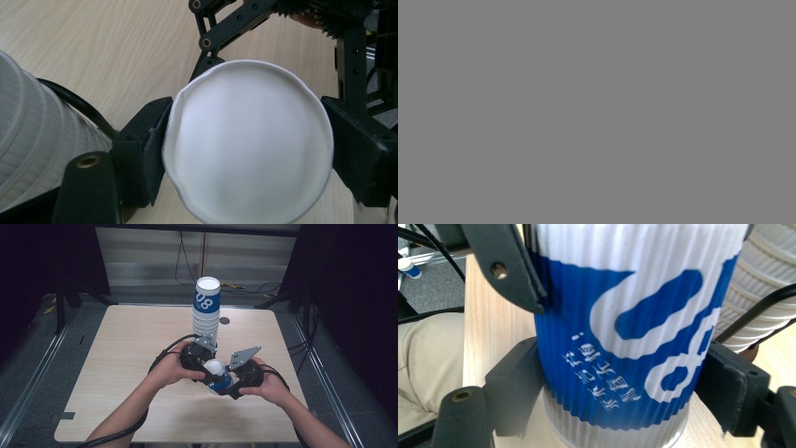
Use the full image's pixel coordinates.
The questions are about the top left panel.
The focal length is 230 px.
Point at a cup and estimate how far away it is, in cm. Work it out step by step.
Location: (248, 145)
Opposite edges: (164, 141), (333, 141)
Span in the image = 333 - 164 = 169 px
Physical span ~ 5.8 cm
Depth = focal length * physical span / span in the image = 230 * 5.8 / 169 = 7.9 cm
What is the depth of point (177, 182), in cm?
7.7
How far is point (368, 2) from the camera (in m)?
0.11
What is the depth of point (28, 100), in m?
0.10
